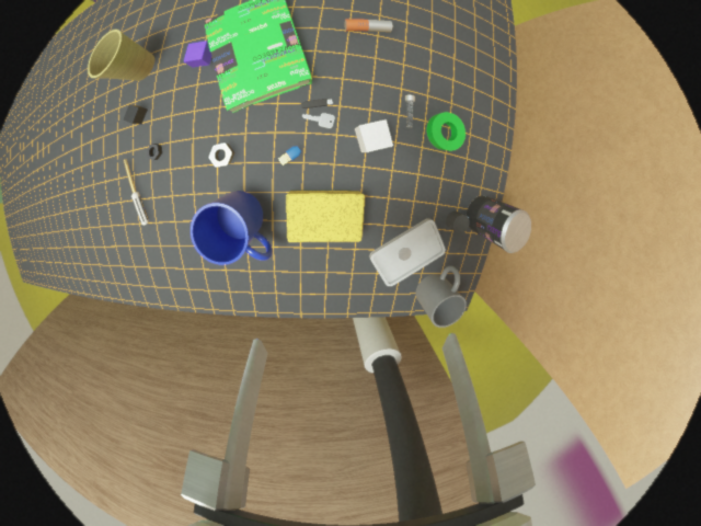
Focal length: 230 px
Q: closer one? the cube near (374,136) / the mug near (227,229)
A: The cube is the nearer one.
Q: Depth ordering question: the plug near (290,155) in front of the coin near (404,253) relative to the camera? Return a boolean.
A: true
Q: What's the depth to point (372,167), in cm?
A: I'd say 33.6 cm.
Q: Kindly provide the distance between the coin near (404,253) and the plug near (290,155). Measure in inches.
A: roughly 9.9 in
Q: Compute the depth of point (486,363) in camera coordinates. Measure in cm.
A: The depth is 182.7 cm.
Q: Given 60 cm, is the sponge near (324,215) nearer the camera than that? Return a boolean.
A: true
